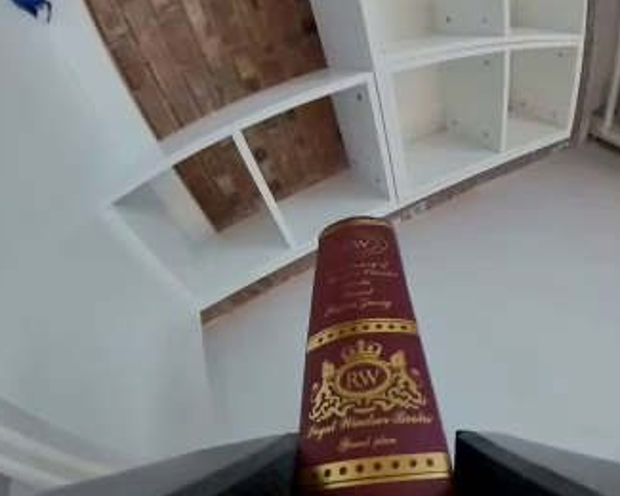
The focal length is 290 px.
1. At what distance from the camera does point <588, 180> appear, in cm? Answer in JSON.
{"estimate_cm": 90.1}
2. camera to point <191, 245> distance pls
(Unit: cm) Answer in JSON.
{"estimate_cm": 75.6}
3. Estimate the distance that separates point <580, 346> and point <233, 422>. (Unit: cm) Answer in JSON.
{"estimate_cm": 97.6}
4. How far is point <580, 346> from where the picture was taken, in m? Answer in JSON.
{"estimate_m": 0.489}
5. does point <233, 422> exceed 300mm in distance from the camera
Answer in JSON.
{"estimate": true}
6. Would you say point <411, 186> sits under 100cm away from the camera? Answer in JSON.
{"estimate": true}
